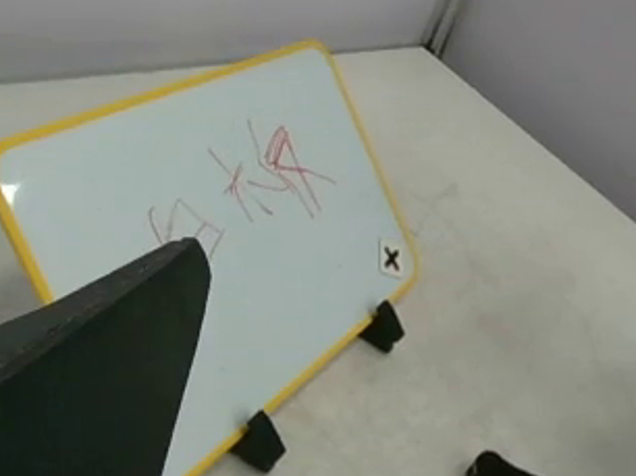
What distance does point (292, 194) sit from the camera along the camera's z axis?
0.582 meters

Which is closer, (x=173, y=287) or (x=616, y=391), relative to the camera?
(x=173, y=287)

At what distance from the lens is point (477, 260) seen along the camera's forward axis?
75.1cm

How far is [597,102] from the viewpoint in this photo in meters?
0.959

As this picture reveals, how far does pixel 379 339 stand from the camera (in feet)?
2.045

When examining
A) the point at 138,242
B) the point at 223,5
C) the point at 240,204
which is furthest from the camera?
the point at 223,5

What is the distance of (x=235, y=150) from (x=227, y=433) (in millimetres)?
178

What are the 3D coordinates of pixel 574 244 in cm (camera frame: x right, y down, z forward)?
(26.6, 0.7, 82.4)

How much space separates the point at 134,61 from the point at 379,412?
0.463 m

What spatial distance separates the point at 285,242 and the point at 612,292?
37.8 cm

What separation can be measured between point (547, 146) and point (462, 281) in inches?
15.10

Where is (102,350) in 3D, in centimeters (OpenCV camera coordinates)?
(-2.8, 1.4, 11.4)

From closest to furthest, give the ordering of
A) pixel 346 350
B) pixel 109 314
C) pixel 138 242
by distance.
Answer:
1. pixel 109 314
2. pixel 138 242
3. pixel 346 350

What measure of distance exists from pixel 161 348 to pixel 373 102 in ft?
2.646

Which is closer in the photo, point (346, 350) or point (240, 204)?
point (240, 204)

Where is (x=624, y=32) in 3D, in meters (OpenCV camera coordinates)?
(0.363, -0.244, 0.912)

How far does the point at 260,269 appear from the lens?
1.805ft

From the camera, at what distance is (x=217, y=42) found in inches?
35.42

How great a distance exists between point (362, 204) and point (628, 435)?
28.2 centimetres

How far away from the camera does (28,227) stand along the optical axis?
1.451 feet

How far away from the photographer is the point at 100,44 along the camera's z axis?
0.813 m

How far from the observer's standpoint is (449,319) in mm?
678

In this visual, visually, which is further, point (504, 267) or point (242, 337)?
point (504, 267)
